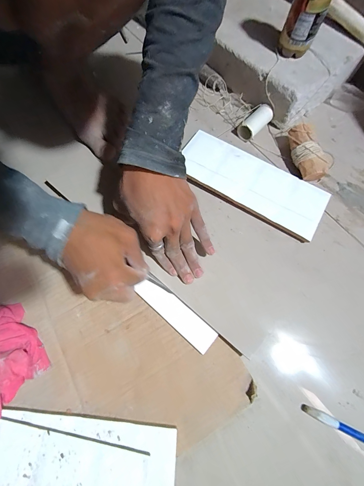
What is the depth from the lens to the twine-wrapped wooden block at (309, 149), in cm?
40.6
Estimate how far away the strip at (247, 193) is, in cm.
40.3
